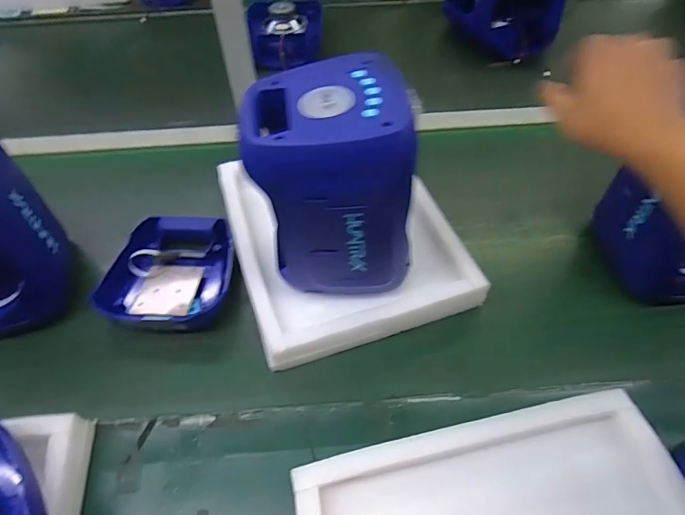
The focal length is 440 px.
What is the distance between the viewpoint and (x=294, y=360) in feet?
1.713

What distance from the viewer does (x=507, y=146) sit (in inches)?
36.98

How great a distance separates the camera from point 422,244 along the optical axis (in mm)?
616

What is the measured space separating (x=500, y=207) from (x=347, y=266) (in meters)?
0.592

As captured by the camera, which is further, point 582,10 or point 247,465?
point 582,10

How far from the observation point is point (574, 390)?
1.617 feet

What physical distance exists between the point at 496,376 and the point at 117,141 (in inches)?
29.93

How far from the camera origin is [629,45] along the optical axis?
1.298ft

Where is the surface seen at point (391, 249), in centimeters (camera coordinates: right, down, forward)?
(5.7, -0.9, 50.6)

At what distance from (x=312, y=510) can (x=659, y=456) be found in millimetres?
334

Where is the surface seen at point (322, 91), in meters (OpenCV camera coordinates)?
(-0.019, -0.164, 0.434)

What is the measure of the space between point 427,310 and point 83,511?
1.405 ft

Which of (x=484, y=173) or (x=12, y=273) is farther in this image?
(x=484, y=173)

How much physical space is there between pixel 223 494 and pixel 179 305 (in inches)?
9.24

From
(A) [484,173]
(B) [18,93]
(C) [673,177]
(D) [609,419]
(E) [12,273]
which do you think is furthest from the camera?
(B) [18,93]

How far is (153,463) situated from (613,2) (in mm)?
1654

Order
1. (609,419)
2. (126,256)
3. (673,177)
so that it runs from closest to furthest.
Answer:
(673,177) → (609,419) → (126,256)

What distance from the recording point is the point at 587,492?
16.50 inches

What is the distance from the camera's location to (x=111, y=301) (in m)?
0.569

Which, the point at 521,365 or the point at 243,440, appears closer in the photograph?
the point at 243,440

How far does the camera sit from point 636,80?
1.206ft

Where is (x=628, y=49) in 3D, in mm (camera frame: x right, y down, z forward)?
(257, -187, 393)

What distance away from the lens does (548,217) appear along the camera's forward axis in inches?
33.76
